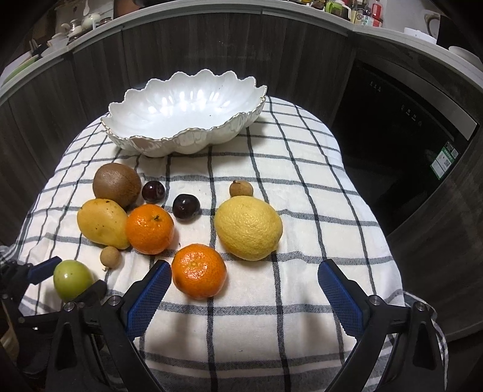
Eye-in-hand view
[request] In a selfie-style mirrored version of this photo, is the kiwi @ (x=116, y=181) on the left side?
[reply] No
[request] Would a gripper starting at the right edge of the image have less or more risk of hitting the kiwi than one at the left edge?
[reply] Less
